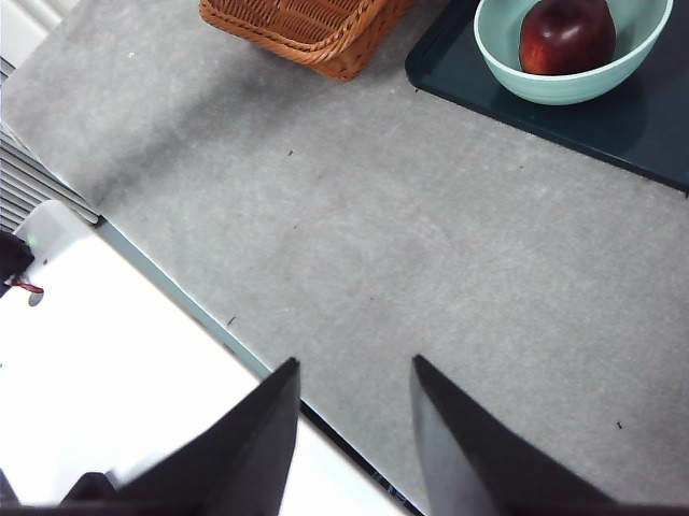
the dark tray at (632, 128) depth estimate: 329 mm.
the teal bowl at (640, 20) side-to-side offset: Right: 192 mm.
depth at the teal bowl at (640, 20): 326 mm.
the dark tray at (632, 128) side relative to gripper (left/right): Right.
